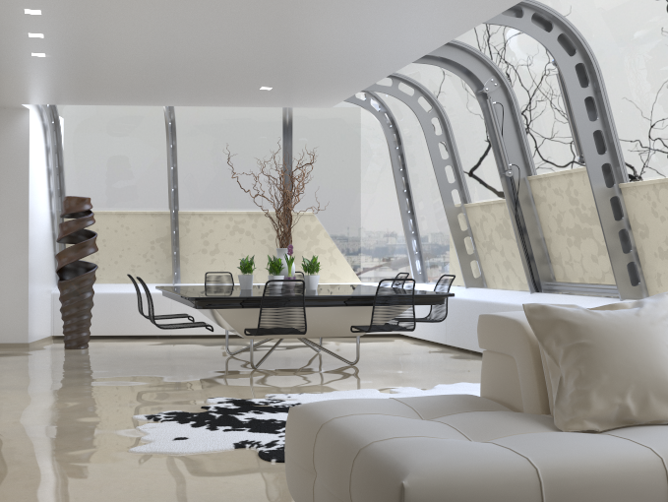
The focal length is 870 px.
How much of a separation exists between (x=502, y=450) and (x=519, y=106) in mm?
6438

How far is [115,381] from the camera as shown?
25.5 feet

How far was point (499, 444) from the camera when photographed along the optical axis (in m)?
2.91

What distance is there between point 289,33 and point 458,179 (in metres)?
3.99

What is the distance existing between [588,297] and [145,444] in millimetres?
4559

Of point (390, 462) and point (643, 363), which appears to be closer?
point (390, 462)

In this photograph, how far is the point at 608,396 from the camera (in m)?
3.17

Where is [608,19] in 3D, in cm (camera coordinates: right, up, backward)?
(220, 185, -692)

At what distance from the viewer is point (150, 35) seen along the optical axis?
7117 millimetres

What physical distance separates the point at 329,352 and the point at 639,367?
5.97m

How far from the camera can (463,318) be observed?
9946mm

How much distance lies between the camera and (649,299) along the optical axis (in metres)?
3.48

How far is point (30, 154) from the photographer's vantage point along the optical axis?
1076cm

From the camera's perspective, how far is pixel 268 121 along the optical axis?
1168cm

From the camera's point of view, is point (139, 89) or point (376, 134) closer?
point (139, 89)

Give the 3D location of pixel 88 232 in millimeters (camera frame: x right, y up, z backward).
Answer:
(-3020, 224, -10778)

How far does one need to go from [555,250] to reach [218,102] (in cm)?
423

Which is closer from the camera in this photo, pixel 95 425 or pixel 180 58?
pixel 95 425

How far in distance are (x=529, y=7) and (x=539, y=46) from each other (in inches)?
27.4

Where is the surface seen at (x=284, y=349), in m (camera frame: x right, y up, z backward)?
(-0.58, -1.17, -10.36)

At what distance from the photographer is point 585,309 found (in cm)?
340

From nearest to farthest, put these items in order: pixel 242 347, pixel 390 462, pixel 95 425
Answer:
pixel 390 462, pixel 95 425, pixel 242 347

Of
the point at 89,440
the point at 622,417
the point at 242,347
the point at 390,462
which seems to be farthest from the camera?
the point at 242,347
